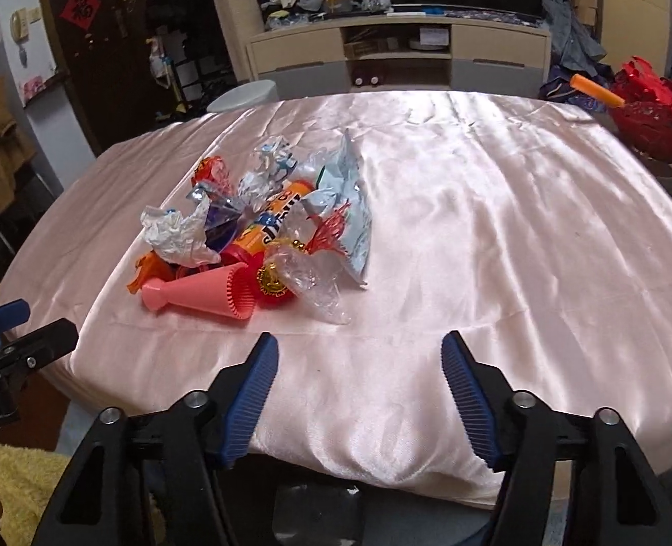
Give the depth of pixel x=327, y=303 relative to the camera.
approx. 200 mm
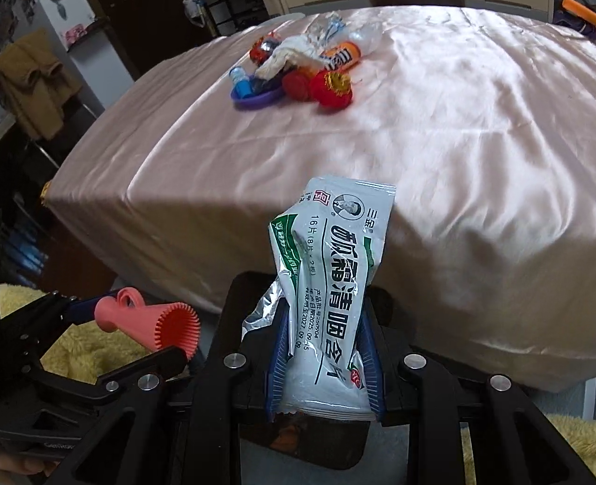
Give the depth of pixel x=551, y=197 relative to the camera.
approx. 118 mm
